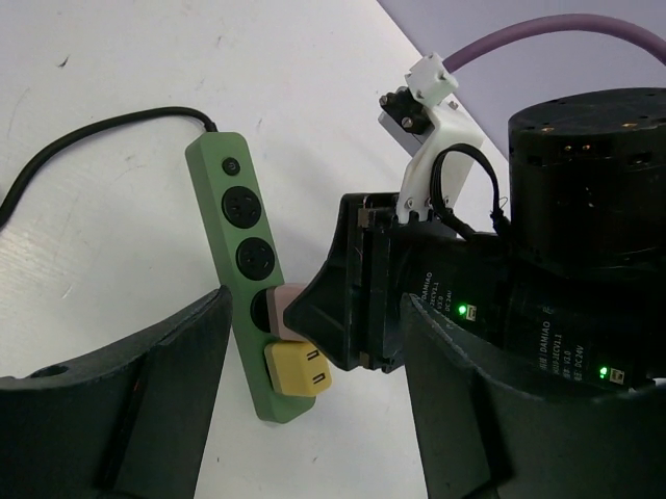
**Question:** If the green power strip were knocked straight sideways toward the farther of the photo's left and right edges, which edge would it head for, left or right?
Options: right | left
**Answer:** right

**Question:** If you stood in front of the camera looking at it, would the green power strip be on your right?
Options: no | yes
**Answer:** yes

